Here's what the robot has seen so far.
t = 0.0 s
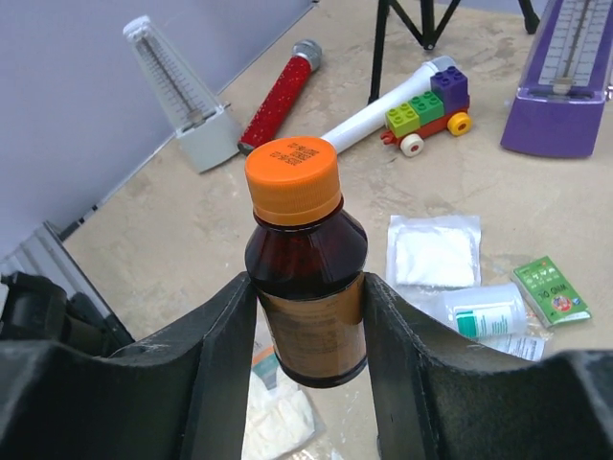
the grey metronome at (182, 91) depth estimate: 19.8 in
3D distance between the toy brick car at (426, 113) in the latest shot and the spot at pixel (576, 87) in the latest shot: 5.8 in
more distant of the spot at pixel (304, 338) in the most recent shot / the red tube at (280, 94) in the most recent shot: the red tube at (280, 94) in the most recent shot
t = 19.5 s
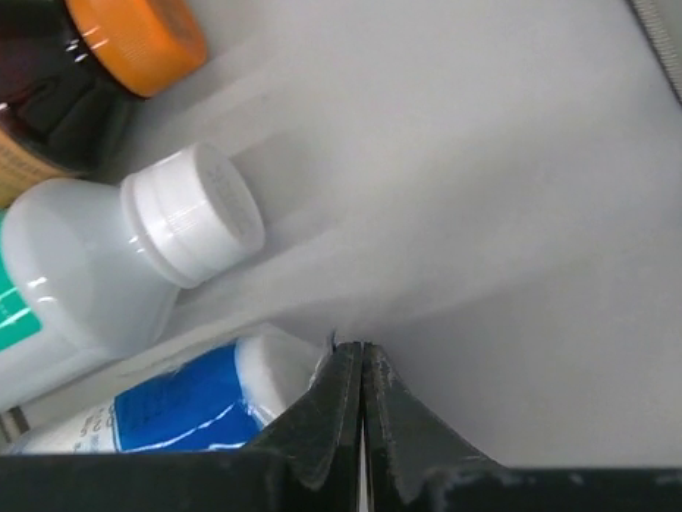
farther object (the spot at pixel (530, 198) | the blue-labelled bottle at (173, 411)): the spot at pixel (530, 198)
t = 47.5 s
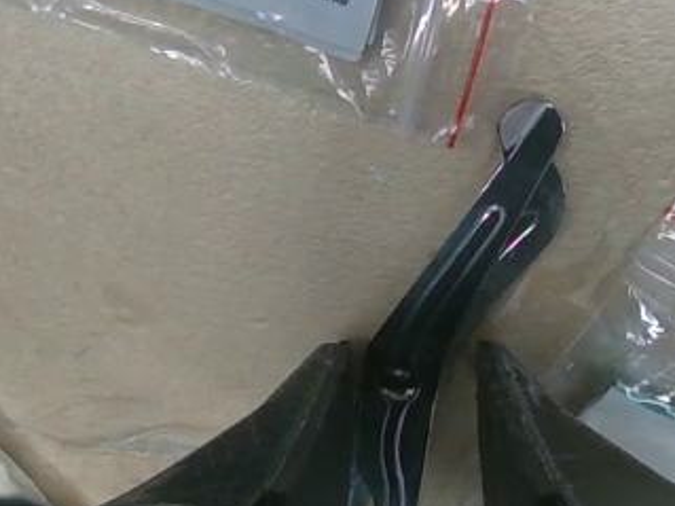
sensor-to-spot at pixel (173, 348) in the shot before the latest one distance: 6.7 in
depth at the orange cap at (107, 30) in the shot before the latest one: 5.0 in
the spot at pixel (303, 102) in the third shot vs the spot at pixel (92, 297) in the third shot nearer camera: the spot at pixel (303, 102) in the third shot
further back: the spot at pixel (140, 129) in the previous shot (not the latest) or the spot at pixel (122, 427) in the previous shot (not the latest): the spot at pixel (140, 129) in the previous shot (not the latest)
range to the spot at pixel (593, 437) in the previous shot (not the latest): 5.6 in
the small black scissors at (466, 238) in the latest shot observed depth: 5.4 in
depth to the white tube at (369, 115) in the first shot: 19.3 in
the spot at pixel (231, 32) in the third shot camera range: 5.2 in
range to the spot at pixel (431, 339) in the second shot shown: 5.9 in
